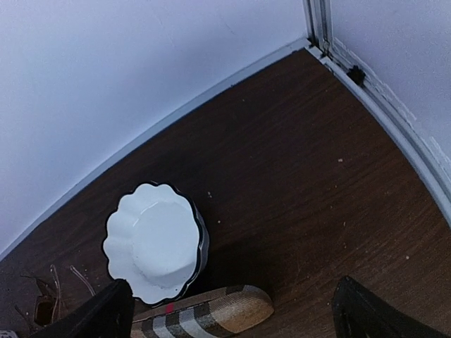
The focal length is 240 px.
In the left-right direction, the white scalloped bowl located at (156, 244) is displaced from the claw by 0.09m left.
